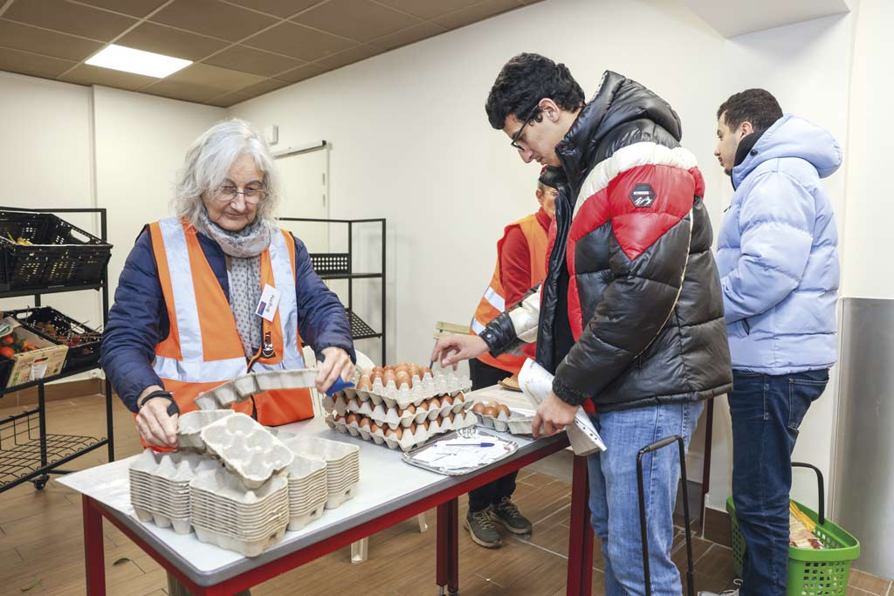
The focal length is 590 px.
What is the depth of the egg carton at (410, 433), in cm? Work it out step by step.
Edges: (326, 423), (476, 422)
Actual size ~ 38.4 cm
Size in pixels = sqrt((476 - 326)**2 + (423 - 422)**2) = 150 px
Distance from the camera = focal length * actual size / size in pixels = 590 * 38.4 / 150 = 151.0 cm
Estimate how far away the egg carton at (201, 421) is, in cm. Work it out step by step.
Edges: (178, 447), (235, 413)
Actual size ~ 12.3 cm
Size in pixels = sqrt((235 - 178)**2 + (447 - 413)**2) = 66 px
Distance from the camera = focal length * actual size / size in pixels = 590 * 12.3 / 66 = 110.0 cm
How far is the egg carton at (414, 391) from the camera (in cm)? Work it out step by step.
Edges: (347, 389), (469, 389)
Actual size ~ 30.9 cm
Size in pixels = 469 - 347 = 122 px
Distance from the camera = focal length * actual size / size in pixels = 590 * 30.9 / 122 = 149.4 cm
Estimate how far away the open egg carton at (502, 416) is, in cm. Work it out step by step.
Edges: (471, 409), (531, 423)
Actual size ~ 17.0 cm
Size in pixels = sqrt((531 - 471)**2 + (423 - 409)**2) = 62 px
Distance from the camera = focal length * actual size / size in pixels = 590 * 17.0 / 62 = 161.8 cm
